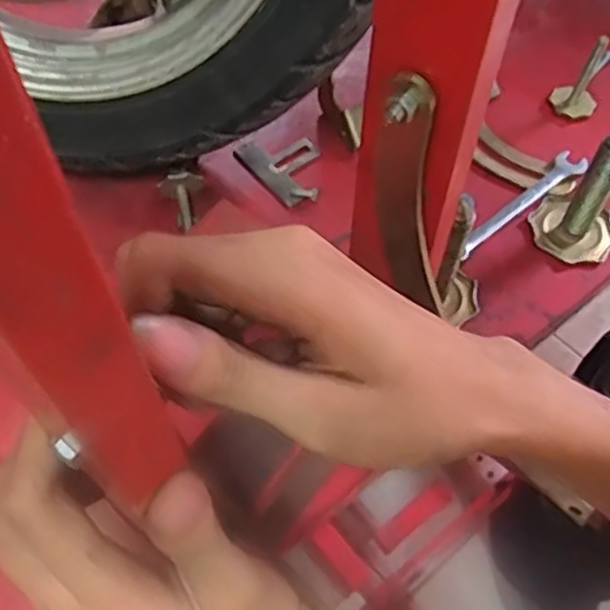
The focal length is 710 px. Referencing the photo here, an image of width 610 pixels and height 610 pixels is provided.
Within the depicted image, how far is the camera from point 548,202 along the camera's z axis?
0.52 m

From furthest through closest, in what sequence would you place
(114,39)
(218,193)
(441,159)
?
(218,193)
(114,39)
(441,159)

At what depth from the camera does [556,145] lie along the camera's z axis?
0.54m

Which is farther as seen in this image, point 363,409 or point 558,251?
point 558,251

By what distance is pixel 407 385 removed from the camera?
0.21m

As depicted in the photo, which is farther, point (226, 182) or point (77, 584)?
point (226, 182)

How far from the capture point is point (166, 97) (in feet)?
1.47

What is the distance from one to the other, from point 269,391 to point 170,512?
4.1cm

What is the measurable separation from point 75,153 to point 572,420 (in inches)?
14.25

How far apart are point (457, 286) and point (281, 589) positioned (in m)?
0.28

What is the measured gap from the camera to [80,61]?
1.506 feet

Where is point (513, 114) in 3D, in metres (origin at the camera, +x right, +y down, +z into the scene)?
(0.158, -0.147, 0.558)

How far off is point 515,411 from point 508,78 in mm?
411

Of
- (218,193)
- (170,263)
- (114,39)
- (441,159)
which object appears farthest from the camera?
(218,193)

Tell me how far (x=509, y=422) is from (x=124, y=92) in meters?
0.33

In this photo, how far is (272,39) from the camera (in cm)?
42.0

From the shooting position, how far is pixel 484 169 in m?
0.53

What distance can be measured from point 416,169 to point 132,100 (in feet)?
0.84

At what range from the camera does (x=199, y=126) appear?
1.492ft

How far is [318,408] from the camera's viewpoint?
0.20 meters

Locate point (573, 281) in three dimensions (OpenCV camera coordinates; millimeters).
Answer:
(175, -16, 488)

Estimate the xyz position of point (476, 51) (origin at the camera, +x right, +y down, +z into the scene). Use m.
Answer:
(0.051, -0.077, 0.219)
